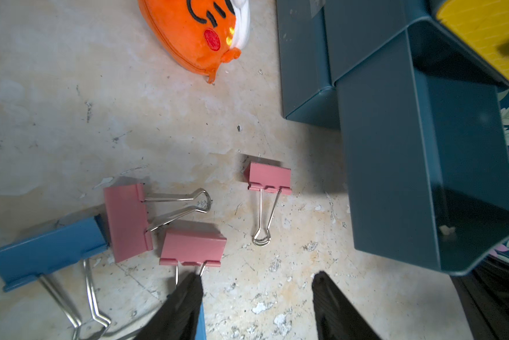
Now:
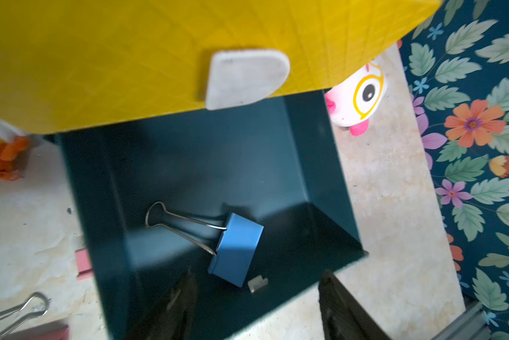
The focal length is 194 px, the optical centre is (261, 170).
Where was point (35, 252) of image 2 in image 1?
[208, 152]
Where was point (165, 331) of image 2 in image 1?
on the gripper
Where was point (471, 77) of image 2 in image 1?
out of view
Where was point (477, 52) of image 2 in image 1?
out of view
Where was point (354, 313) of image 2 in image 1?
on the gripper
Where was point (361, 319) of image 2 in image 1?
on the gripper
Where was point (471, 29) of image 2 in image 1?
out of view
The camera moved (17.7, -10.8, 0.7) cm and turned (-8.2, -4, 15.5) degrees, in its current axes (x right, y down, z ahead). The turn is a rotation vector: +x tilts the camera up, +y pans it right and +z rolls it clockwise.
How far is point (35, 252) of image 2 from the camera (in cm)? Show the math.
Same point in image 1: (208, 152)
Lens distortion: small, but non-square pixels can throw off triangulation
Depth by eye: about 19.1 cm
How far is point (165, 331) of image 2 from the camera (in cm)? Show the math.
Same point in image 1: it moves with the camera, so can't triangulate
Depth by eye: about 7.1 cm
